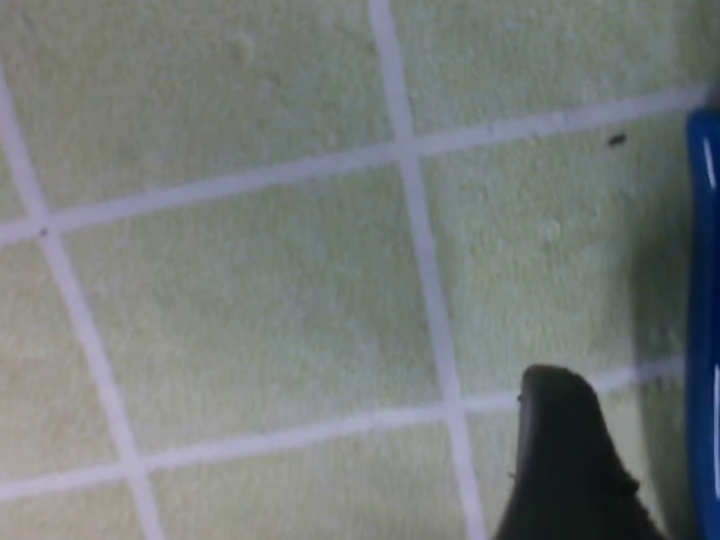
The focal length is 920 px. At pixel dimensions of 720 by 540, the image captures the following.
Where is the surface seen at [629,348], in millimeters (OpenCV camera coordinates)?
(40, 12, 137)

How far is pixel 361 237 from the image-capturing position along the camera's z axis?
12.9 cm

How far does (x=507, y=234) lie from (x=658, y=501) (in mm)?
53

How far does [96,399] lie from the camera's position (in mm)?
137

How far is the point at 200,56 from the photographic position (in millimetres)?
120

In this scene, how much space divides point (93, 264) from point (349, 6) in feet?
0.164

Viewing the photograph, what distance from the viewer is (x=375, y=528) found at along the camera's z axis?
5.79 inches

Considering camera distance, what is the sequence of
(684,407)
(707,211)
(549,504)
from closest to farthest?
1. (549,504)
2. (707,211)
3. (684,407)

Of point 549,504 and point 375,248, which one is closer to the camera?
point 549,504

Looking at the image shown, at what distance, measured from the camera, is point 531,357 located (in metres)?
0.137

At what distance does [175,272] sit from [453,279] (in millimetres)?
39

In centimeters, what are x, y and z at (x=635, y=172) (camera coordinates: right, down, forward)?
(3.8, -1.4, 12.7)

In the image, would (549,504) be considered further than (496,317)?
No

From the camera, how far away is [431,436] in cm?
14.1

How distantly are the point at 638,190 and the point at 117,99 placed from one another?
7.2 cm

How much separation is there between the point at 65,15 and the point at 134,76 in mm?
11

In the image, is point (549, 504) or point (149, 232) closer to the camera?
point (549, 504)

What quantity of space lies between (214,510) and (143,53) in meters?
0.070

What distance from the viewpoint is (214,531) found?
14.6cm

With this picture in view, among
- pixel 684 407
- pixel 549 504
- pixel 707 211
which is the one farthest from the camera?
pixel 684 407

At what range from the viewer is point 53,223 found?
12.7cm

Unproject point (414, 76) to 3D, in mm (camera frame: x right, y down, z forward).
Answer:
(7, -26, 121)

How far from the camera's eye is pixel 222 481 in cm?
14.3
